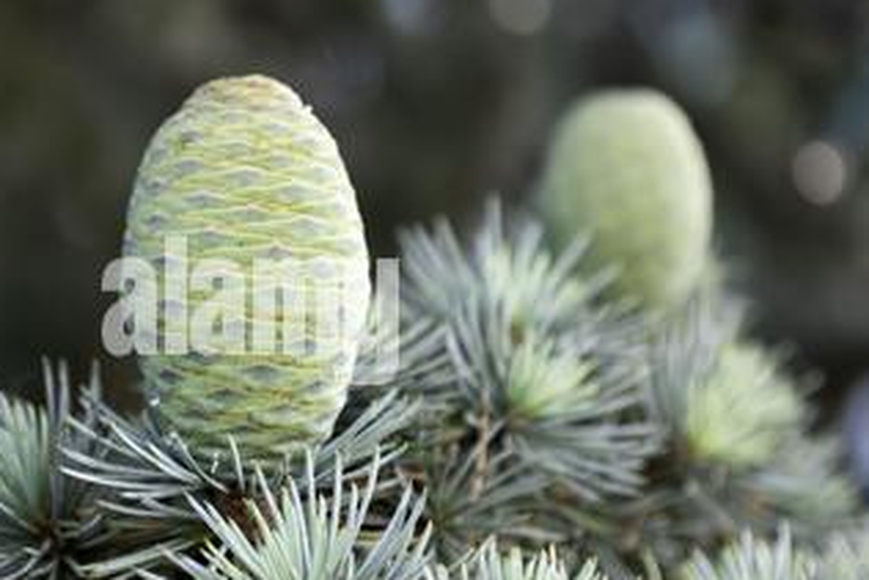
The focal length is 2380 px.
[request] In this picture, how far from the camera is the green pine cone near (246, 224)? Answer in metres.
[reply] 0.447 m
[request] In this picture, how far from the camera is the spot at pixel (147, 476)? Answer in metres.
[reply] 0.458 m
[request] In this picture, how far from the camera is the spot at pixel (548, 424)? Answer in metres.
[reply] 0.506 m
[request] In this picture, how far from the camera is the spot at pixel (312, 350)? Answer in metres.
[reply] 0.452 m
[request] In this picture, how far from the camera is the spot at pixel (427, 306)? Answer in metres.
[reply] 0.539 m
